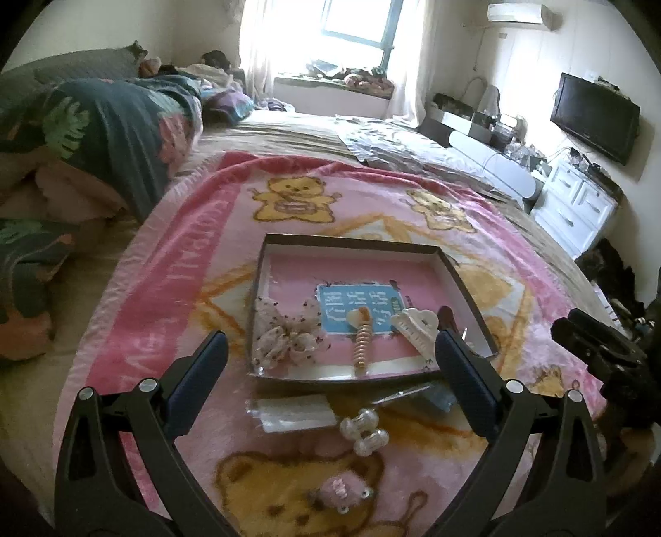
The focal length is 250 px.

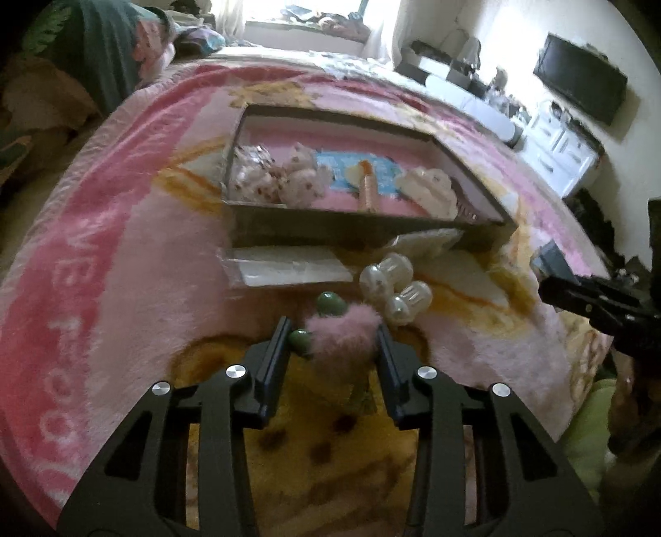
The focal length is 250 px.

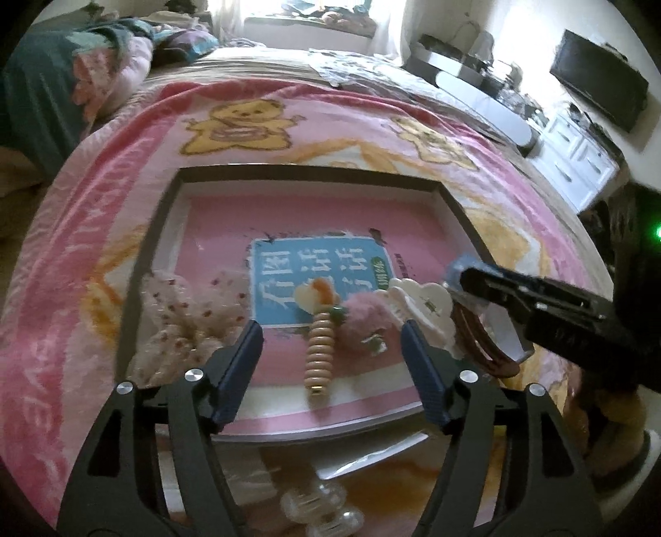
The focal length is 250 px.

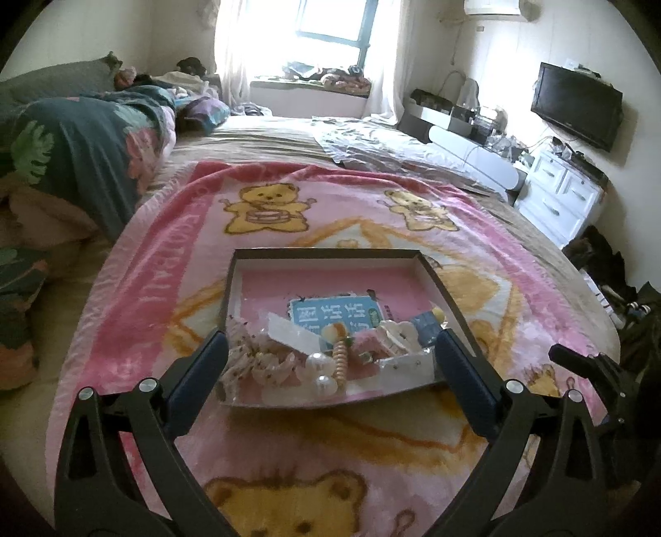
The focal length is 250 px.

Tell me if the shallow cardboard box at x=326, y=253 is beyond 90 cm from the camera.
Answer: no
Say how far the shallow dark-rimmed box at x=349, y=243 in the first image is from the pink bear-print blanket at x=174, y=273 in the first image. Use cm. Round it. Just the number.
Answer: 28
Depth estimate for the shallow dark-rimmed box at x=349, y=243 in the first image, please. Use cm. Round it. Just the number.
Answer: 40
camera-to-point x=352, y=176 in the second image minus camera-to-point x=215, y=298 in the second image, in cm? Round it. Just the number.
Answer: 11
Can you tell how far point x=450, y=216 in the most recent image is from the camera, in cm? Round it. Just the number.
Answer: 64
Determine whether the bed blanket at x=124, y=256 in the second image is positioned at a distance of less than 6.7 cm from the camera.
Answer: no
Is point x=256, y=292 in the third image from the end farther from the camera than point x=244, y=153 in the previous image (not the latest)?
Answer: no
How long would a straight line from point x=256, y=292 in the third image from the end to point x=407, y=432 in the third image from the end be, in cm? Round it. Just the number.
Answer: 12
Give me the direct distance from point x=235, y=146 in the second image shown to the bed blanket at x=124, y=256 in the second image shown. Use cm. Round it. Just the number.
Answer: 14
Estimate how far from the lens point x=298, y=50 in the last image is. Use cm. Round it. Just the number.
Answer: 216
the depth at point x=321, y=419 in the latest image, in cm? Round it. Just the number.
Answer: 22
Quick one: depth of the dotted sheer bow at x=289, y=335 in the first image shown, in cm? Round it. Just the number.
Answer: 27
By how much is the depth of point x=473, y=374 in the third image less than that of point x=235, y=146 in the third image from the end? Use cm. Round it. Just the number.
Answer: 14
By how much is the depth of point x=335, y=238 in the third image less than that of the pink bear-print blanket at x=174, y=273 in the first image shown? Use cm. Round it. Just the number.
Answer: 9
